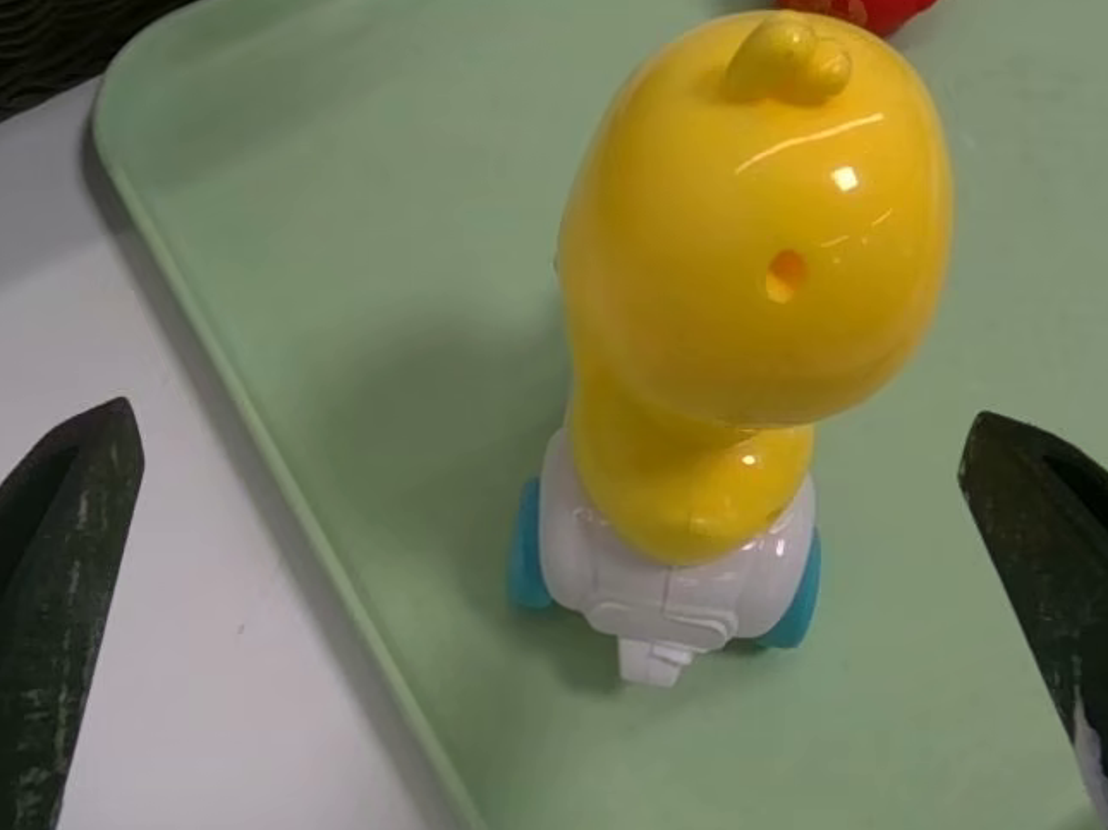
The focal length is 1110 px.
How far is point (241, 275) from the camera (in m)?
0.255
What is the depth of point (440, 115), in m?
0.273
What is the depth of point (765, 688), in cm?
21.3
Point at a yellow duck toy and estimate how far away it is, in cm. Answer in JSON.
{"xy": [758, 217], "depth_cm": 12.3}
